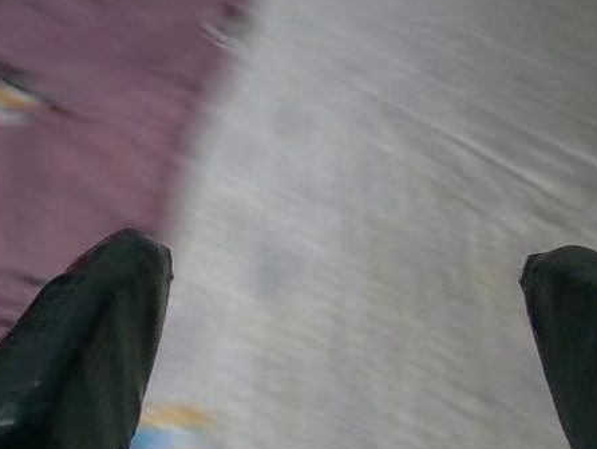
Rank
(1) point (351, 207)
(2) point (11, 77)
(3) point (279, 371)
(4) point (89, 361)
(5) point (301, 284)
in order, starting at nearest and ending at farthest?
1. (4) point (89, 361)
2. (3) point (279, 371)
3. (5) point (301, 284)
4. (1) point (351, 207)
5. (2) point (11, 77)

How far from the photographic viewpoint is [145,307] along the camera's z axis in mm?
90

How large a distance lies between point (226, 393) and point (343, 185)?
0.943 feet

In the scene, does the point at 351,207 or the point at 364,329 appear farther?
the point at 351,207

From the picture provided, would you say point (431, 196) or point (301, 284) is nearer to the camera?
point (301, 284)

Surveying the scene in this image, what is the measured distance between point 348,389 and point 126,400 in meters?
0.392

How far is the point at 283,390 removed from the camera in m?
0.448

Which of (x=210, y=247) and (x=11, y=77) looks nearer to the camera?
(x=210, y=247)

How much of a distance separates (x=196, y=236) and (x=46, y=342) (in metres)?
0.503

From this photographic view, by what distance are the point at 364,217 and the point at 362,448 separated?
25.8 centimetres

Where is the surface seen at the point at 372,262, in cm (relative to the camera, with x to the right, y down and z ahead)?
(7.6, 3.9, 55.5)

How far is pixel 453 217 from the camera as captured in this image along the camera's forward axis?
0.612 meters

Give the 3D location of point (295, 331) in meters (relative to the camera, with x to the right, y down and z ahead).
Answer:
(-0.003, 0.097, 0.490)

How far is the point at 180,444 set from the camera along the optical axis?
403 millimetres

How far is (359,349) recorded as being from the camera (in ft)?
1.576

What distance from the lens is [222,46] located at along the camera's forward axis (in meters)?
0.804

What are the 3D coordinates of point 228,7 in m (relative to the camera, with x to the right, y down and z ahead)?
(-0.113, -0.347, 0.880)

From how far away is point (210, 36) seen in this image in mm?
815

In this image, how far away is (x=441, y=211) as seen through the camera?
61.8 cm

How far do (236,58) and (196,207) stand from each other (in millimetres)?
308

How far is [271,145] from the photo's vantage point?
67.9cm

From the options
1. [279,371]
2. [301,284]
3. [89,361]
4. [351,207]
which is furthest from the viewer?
[351,207]
